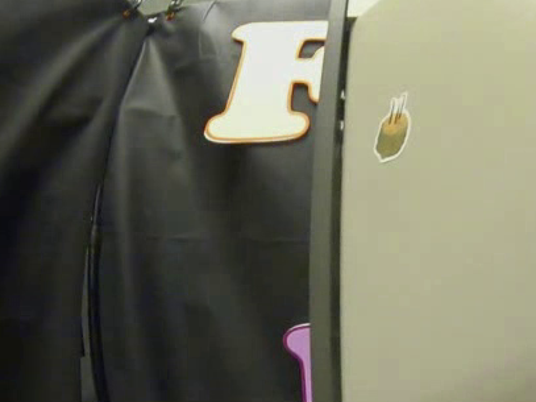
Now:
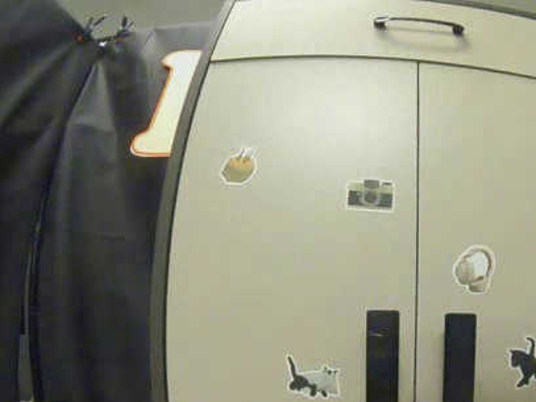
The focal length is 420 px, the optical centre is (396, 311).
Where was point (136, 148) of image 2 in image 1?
[211, 133]
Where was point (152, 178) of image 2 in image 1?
[229, 168]
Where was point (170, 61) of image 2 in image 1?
[241, 34]
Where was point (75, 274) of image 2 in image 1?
[145, 284]
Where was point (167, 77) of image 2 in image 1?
[241, 52]
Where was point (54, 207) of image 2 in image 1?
[112, 205]
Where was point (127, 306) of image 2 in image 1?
[214, 320]
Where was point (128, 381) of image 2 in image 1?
out of view
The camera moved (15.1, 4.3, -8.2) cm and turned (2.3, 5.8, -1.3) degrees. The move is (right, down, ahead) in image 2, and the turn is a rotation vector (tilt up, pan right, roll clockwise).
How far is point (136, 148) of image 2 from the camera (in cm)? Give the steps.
Match in image 1: (211, 133)
Lens distortion: too large to triangulate
Depth ≈ 64.9 cm
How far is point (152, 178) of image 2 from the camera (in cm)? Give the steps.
Match in image 1: (229, 168)
Lens distortion: too large to triangulate
Depth ≈ 66.4 cm
